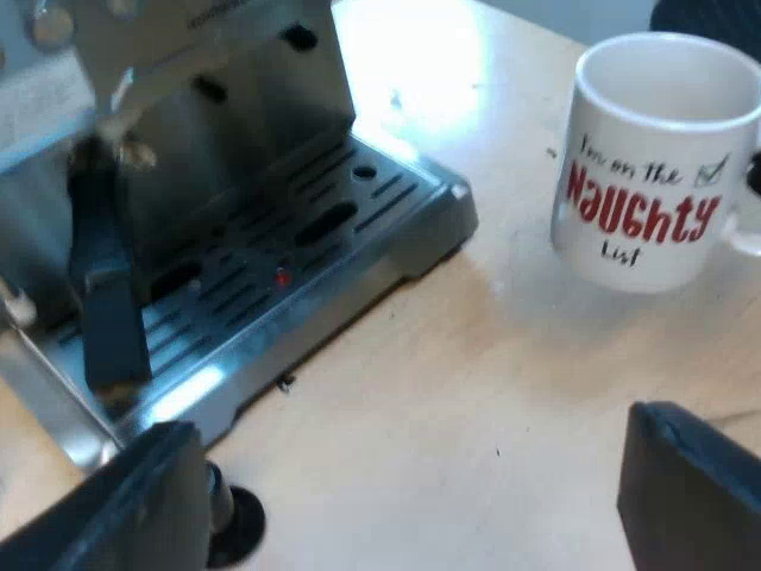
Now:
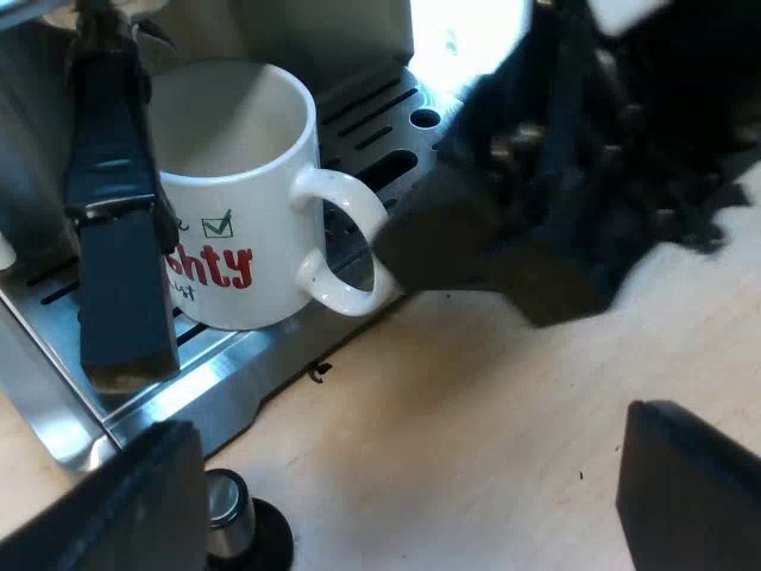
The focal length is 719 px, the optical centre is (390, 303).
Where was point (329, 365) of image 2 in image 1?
[294, 377]
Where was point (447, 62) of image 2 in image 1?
[391, 117]
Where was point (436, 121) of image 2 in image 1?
[374, 173]
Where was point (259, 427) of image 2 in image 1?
[238, 432]
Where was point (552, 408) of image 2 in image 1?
[473, 402]
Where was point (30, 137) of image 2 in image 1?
[43, 218]
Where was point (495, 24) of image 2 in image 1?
[434, 78]
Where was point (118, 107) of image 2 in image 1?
[104, 205]
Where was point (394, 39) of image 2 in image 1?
[337, 107]
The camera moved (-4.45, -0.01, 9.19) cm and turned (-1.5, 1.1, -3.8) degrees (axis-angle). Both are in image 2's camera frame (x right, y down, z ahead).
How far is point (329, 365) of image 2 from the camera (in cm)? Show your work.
Same point in image 1: (294, 377)
Lens distortion: small
Without the rotation = (294, 377) rotated by (1.5, -1.1, 3.8) degrees = (276, 351)
Shift in x = 276 − 329 = -53 px
Pixels from centre = 276 − 390 = -114 px
Depth = (focal length × move right − pixels from centre × move ahead) / shift = (719 × (-4.45) − (-114) × 9.19) / (-53) = (-3199.55 − (-1047.66)) / (-53) = -2151.89 / (-53) = 40.6 cm
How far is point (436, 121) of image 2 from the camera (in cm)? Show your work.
Same point in image 1: (374, 173)
Lens distortion: small
Without the rotation = (374, 173) rotated by (1.5, -1.1, 3.8) degrees = (369, 152)
Shift in x = 369 − 436 = -67 px
Pixels from centre = 369 − 390 = -21 px
Depth = (focal length × move right − pixels from centre × move ahead) / shift = (719 × (-4.45) − (-21) × 9.19) / (-67) = (-3199.55 − (-192.99)) / (-67) = -3006.56 / (-67) = 44.9 cm
